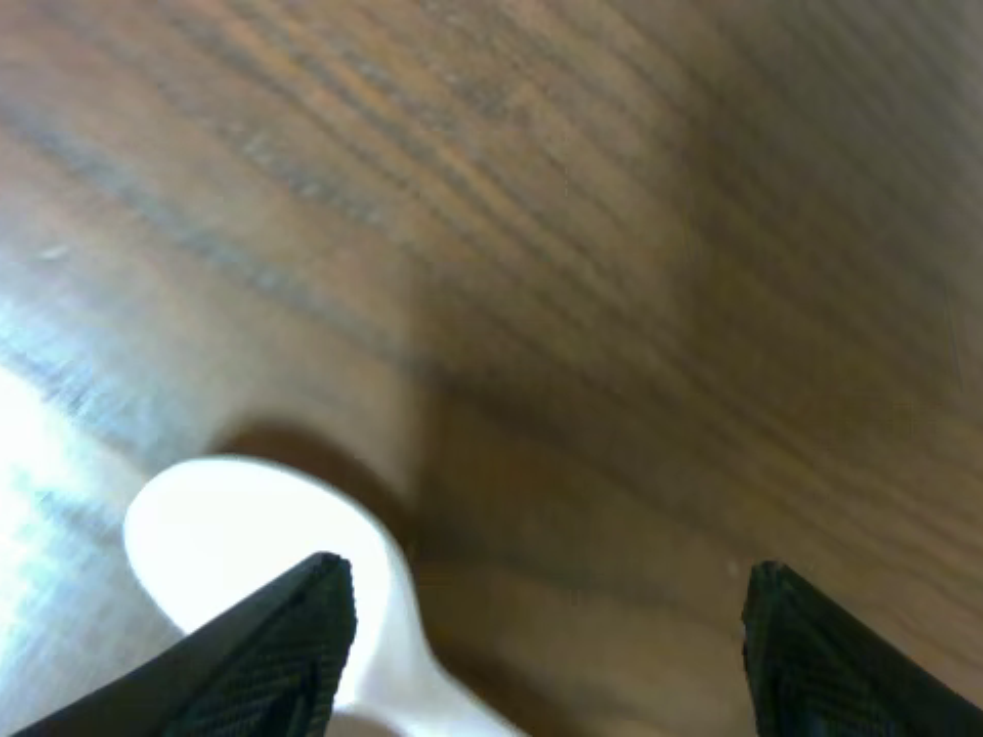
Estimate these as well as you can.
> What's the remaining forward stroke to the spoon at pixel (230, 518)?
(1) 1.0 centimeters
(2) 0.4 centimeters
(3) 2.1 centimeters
3
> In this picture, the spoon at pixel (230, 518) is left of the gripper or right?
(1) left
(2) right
1
